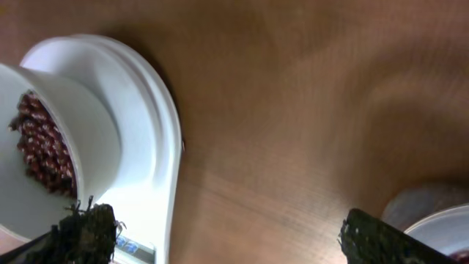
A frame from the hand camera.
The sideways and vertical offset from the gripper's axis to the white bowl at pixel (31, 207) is 0.154 m left and 0.057 m down.
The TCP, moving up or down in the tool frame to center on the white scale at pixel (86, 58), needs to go 0.049 m up.
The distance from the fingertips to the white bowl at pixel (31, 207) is 0.177 m.
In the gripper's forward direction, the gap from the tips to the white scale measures 0.100 m.
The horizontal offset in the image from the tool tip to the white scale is 0.103 m left.
